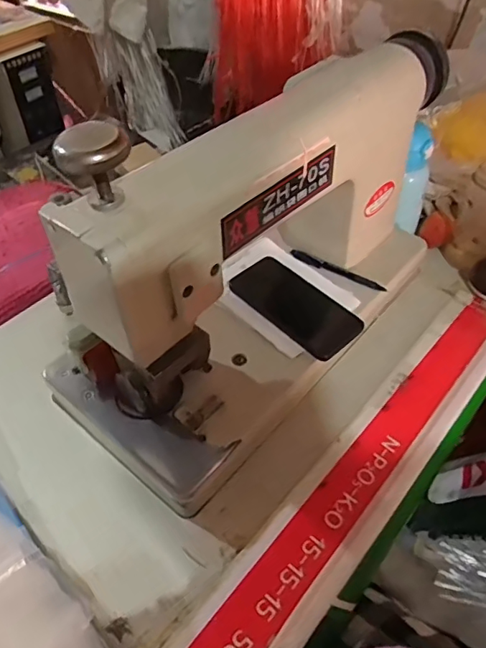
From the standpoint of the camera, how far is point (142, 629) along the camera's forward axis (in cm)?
46.1

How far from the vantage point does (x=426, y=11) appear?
3.239 feet

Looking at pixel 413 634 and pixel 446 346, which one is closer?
pixel 413 634

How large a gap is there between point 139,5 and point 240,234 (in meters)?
1.213

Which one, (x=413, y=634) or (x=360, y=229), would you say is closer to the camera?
(x=413, y=634)

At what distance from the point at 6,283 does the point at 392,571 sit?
0.964 metres

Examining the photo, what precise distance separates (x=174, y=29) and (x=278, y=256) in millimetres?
1034

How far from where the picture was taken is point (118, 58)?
5.017 ft

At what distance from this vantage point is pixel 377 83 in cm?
54.5

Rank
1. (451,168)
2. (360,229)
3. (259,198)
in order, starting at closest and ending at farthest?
(259,198), (360,229), (451,168)

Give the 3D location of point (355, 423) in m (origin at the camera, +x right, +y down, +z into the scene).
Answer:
(0.128, 0.113, 0.588)

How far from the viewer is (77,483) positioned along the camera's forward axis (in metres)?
0.539

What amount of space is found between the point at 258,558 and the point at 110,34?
150.1 cm

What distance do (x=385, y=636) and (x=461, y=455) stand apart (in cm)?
69.1

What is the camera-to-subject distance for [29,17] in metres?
1.498

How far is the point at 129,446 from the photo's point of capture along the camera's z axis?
1.713 ft

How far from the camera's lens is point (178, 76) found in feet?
4.637

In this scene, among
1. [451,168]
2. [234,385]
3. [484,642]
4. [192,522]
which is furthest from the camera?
[484,642]

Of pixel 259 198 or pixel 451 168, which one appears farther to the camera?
pixel 451 168

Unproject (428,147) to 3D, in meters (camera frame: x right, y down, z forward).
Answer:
(0.247, -0.236, 0.688)

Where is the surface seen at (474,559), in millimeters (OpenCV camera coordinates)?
(499, 506, 1111)

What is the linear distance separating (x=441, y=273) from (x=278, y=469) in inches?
15.44

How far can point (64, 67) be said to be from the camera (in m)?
1.900
